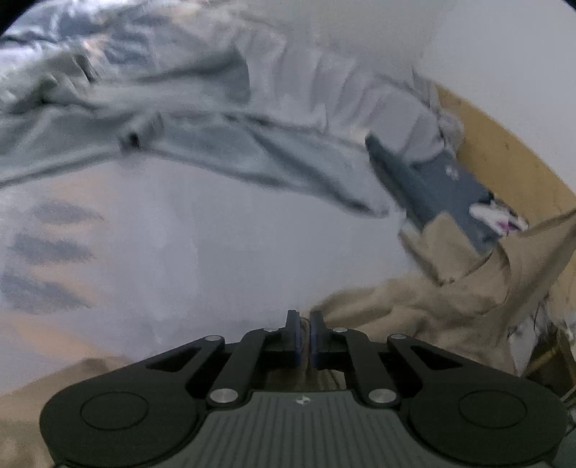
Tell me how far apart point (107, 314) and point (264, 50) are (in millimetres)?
780

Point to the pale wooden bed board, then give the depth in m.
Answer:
(504,151), 0.833 m

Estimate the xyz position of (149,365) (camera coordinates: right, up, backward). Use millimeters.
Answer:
(-47, -35, -69)

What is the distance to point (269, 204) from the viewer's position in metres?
0.291

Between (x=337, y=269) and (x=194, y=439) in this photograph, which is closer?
(x=194, y=439)

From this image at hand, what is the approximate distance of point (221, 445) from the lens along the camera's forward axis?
0.041 metres

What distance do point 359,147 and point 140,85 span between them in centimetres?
55.7

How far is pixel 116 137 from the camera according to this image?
0.227m

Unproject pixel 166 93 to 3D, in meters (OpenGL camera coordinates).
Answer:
(-0.218, 0.254, -0.336)

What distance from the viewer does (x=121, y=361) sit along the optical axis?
0.401 ft

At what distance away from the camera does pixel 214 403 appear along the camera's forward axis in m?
0.055

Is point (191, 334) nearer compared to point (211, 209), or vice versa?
point (191, 334)

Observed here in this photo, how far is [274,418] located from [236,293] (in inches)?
5.96

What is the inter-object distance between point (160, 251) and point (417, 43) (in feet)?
5.628

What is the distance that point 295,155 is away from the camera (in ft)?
1.215

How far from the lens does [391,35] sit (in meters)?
1.050

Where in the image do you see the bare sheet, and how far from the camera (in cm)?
[223,245], 22.0 cm

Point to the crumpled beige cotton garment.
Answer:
[450, 299]

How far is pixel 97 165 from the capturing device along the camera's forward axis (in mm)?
205

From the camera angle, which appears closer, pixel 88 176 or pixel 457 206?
pixel 88 176
